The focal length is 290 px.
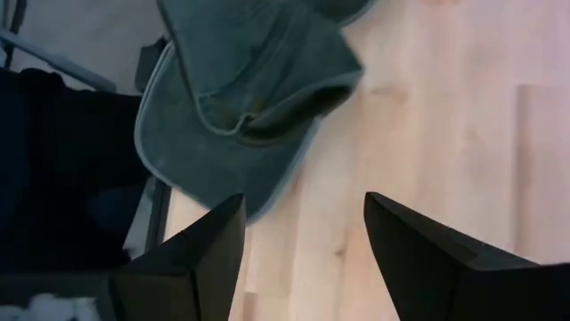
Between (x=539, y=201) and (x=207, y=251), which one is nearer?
(x=207, y=251)

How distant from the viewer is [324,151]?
28.1 centimetres

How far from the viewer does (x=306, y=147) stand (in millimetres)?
245

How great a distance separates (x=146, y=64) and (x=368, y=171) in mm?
234

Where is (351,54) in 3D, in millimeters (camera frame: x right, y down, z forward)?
(61, -97, 263)

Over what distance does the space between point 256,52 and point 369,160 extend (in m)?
0.156

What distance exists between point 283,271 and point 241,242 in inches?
7.93

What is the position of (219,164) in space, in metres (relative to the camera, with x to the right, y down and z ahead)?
(-0.064, 0.003, 0.284)

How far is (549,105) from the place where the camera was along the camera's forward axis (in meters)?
0.242

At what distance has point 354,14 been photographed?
0.942 ft

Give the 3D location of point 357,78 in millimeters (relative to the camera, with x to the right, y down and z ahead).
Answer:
(61, -70, 243)

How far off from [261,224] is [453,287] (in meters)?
0.236

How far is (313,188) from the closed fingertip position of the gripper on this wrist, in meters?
0.170

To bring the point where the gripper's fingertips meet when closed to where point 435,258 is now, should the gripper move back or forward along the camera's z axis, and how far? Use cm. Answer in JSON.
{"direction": "back", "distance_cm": 4.2}

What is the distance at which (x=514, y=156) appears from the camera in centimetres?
24.2

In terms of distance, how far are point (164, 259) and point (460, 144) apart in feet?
0.875

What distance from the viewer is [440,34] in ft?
0.891

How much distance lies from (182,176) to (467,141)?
271 millimetres

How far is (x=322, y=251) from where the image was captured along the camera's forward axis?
270 millimetres

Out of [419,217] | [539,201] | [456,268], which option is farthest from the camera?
[539,201]

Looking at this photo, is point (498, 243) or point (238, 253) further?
point (498, 243)

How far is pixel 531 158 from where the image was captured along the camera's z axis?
0.785ft

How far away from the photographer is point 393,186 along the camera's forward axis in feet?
0.858

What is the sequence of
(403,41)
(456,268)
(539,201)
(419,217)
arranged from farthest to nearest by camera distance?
(403,41), (539,201), (419,217), (456,268)

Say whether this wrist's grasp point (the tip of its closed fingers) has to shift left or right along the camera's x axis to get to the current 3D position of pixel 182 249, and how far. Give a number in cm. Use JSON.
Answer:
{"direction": "left", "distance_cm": 3.3}

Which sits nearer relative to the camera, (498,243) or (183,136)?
(498,243)

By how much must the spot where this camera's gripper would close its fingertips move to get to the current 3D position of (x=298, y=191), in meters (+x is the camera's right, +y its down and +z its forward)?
(0.003, 0.011, 0.172)
